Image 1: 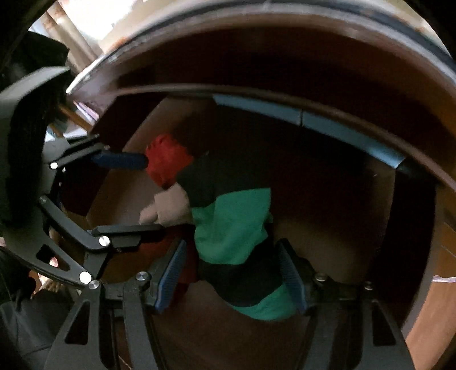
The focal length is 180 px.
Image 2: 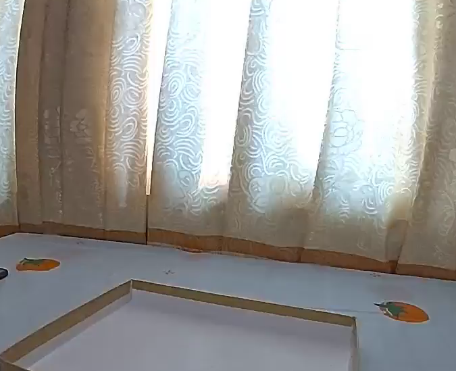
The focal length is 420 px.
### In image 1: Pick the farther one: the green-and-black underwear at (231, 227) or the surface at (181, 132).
the surface at (181, 132)

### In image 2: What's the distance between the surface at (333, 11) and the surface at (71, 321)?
0.65 m

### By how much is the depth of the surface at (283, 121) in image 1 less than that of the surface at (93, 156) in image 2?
0.63 m

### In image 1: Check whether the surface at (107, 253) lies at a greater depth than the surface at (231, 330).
no

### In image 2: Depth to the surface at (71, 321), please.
0.41 m

